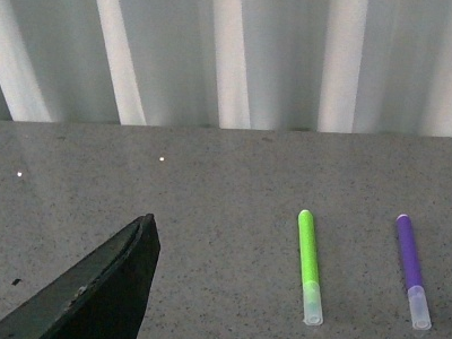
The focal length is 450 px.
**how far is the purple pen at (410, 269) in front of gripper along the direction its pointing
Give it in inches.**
Approx. 9.3 inches.

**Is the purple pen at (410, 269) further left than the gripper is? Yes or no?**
No.

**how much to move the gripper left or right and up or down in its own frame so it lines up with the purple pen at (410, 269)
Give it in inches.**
Right by 4.1 inches; down by 10.1 inches.

